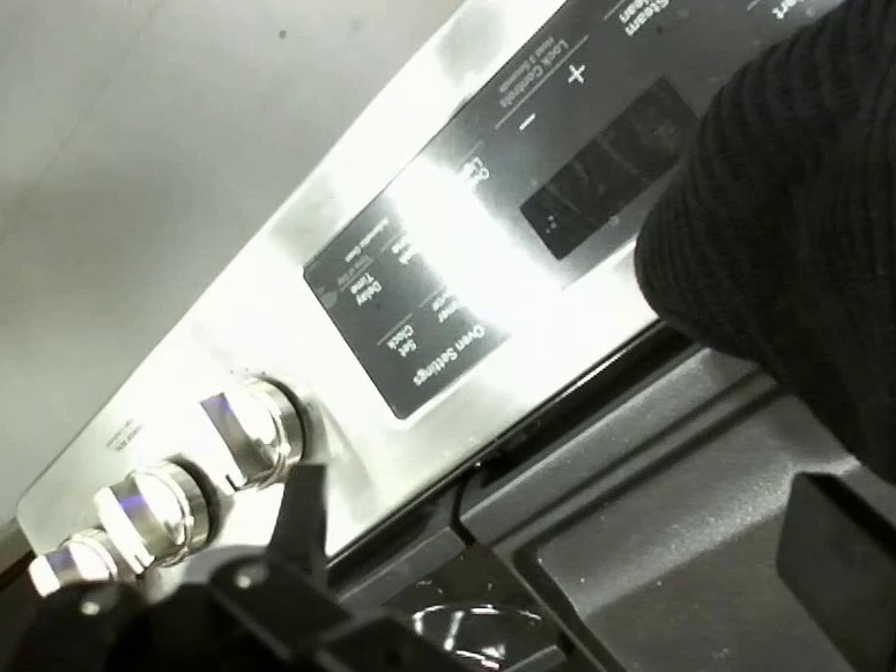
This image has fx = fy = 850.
Q: If the robot turned its wrist camera as little as possible so that the polished round knob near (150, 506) ended up dead centre, would it turn right or left?
A: left
Q: Would the polished round knob be cut away before the middle if you cropped the photo bit by bit from its left side?
A: yes
